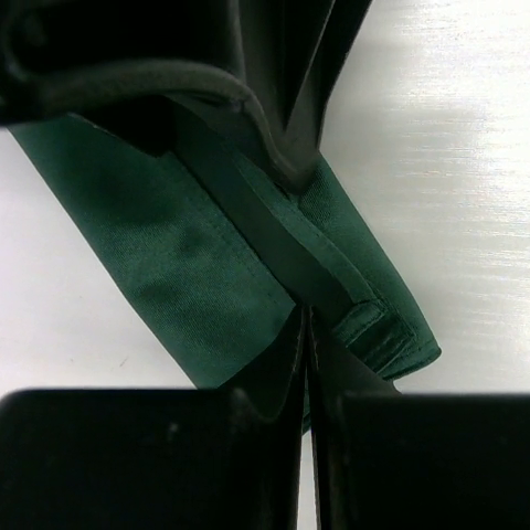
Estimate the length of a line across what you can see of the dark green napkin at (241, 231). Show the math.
Actual size ≈ 8.7 cm
Opposite edges: (134, 306), (330, 170)
Size in the image = √((330 - 134)² + (306 - 170)²) = 239 px
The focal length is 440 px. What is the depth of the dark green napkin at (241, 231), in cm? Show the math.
Depth = focal length × actual size / size in the image = 440 × 8.7 / 239 = 16.0 cm
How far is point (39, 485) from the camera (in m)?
0.03
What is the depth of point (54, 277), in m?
0.19
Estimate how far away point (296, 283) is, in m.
0.14
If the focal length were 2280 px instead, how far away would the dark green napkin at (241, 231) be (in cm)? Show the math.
Depth = focal length × actual size / size in the image = 2280 × 8.7 / 239 = 83.0 cm
